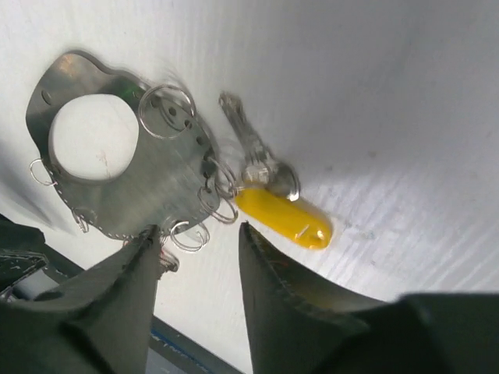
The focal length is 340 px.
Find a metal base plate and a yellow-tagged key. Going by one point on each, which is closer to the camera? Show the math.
Metal base plate: at (149, 196), depth ≈ 21.1 cm
Yellow-tagged key: at (280, 214), depth ≈ 15.0 cm
Comparison: 15.0 < 21.1
Answer: yellow-tagged key
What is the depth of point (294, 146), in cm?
12.9
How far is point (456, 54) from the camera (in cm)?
8.4
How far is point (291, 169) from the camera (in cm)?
13.7
